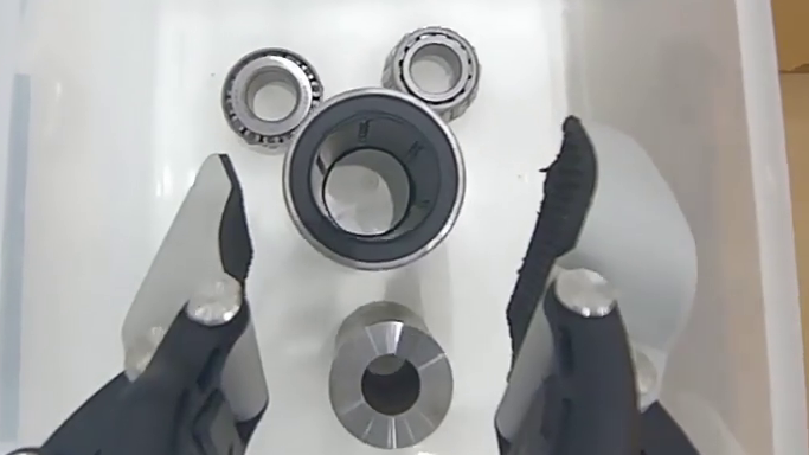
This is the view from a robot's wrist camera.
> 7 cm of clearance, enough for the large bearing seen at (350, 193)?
yes
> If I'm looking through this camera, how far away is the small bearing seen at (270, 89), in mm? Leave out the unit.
220
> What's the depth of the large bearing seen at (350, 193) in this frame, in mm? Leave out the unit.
223
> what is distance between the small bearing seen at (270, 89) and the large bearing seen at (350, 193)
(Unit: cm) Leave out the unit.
5.1
